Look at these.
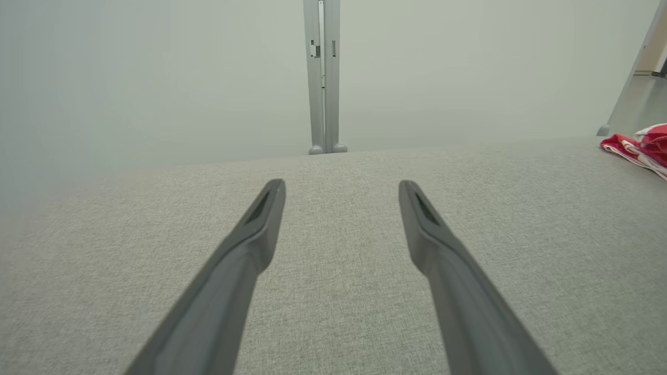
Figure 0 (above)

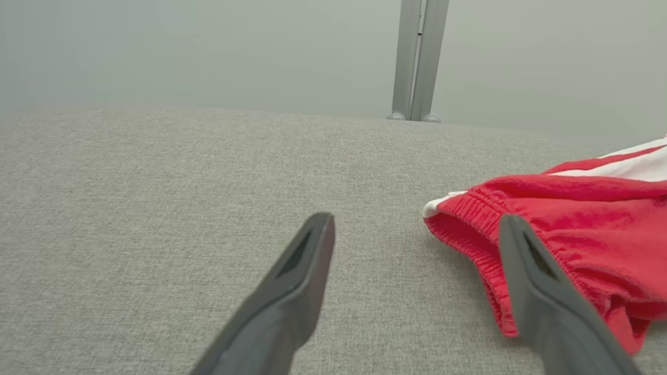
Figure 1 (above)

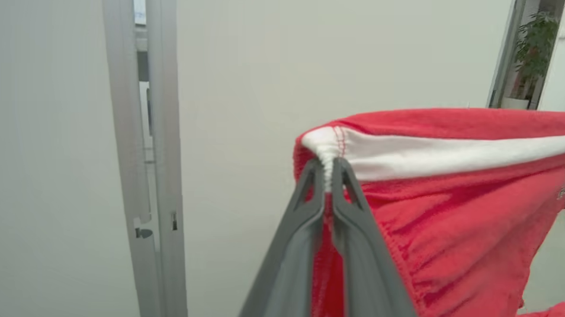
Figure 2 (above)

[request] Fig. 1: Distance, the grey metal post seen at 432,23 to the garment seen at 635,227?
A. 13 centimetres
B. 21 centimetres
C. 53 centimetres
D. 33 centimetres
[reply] C. 53 centimetres
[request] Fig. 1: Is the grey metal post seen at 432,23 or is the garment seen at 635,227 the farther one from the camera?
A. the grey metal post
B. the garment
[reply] A. the grey metal post
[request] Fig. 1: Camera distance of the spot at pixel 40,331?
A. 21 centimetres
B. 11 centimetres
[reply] A. 21 centimetres
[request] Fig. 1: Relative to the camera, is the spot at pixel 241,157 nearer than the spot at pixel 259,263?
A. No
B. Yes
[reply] A. No
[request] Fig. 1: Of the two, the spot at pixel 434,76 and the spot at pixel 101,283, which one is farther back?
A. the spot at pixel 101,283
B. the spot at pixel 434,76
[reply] B. the spot at pixel 434,76
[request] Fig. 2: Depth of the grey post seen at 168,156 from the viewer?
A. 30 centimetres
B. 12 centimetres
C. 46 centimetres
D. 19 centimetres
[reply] C. 46 centimetres
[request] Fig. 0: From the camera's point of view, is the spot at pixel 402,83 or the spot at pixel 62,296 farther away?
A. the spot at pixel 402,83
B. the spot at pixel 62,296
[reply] A. the spot at pixel 402,83
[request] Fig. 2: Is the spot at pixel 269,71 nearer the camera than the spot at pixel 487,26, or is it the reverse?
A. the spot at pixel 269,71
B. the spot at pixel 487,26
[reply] A. the spot at pixel 269,71
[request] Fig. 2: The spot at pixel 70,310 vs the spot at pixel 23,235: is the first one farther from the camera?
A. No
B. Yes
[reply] B. Yes
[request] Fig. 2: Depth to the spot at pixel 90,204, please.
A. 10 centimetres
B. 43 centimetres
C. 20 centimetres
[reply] B. 43 centimetres
